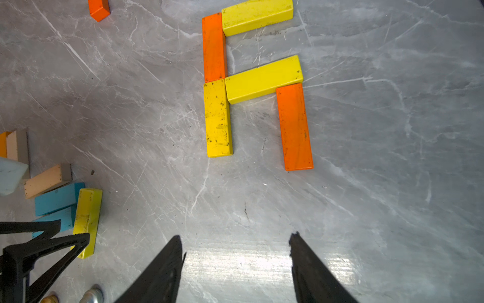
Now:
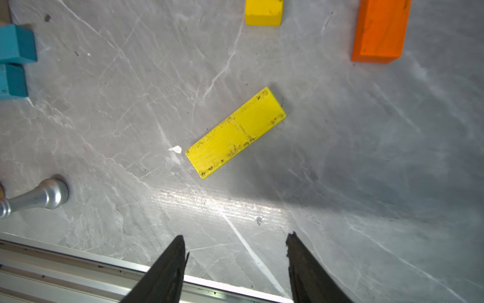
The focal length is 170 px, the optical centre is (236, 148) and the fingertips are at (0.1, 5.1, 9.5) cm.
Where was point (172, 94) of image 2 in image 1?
[170, 211]
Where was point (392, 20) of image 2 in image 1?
[300, 145]
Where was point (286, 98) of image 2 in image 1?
[247, 202]
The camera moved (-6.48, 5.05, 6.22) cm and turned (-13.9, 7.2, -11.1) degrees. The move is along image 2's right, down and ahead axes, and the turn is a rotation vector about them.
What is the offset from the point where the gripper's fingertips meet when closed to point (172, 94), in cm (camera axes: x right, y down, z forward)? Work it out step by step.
Match in image 1: (170, 211)
Lens distortion: small, but non-square pixels can throw off triangulation
Estimated depth ≈ 16.5 cm
Right of the camera ≈ -6.2 cm
Down from the camera ≈ -4.8 cm
Offset = (right, down, depth) - fingertips = (-6.2, -4.8, 16.5) - (0.1, 5.1, 9.5) = (-6.3, -9.9, 7.0) cm
Between the fingers? no
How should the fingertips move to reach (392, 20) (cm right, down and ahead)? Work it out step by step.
Match in image 1: (300, 145)
Lens distortion: small
With the camera's turn undone = (300, 145) rotated by (13.9, -7.2, 11.1) degrees = (281, 114)
Disparity in x = 281 - 392 = -111 px
Pixels from centre = 281 - 236 = 45 px
Depth = (focal length · move right - pixels from centre · move ahead) / disparity = (170 · (-6.48) - 45 · 6.22) / (-111) = (-1101.6 - 279.9) / (-111) = -1381.5 / (-111) = 12.4 cm
Right of the camera ≈ 11.4 cm
Down from the camera ≈ -8.7 cm
Offset = (right, down, depth) - fingertips = (11.4, -8.7, 12.4) - (0.1, 5.1, 9.5) = (11.3, -13.8, 2.9) cm
Between the fingers? no
